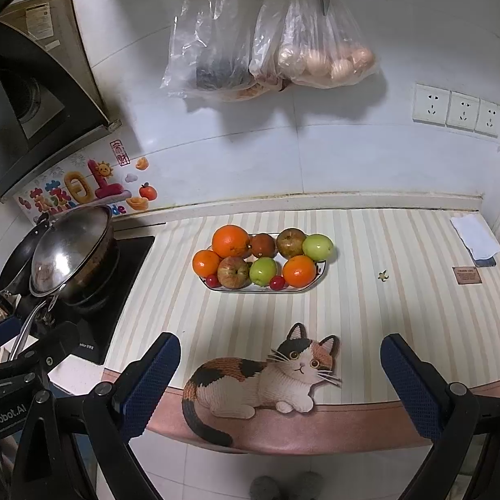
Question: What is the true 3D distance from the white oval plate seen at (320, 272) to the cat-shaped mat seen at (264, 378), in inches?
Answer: 8.9 inches

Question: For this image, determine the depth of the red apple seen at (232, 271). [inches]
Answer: 18.8 inches

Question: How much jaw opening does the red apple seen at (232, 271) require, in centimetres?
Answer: 6.2 centimetres

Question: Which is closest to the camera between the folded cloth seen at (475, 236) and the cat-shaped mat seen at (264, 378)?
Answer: the cat-shaped mat

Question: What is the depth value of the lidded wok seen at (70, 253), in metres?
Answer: 0.439 metres

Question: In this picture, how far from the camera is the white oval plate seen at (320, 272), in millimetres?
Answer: 490 millimetres

